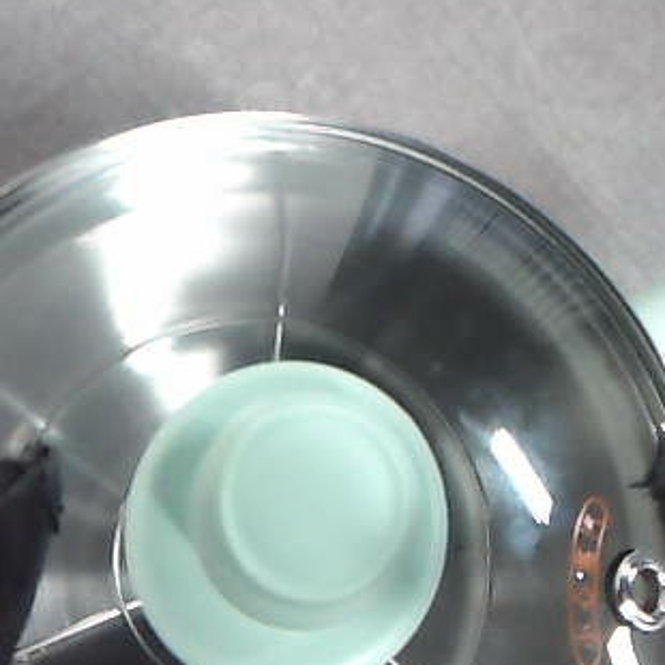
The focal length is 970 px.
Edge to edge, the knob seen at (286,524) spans 4.8 centimeters.
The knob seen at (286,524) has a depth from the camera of 12.8 centimeters.
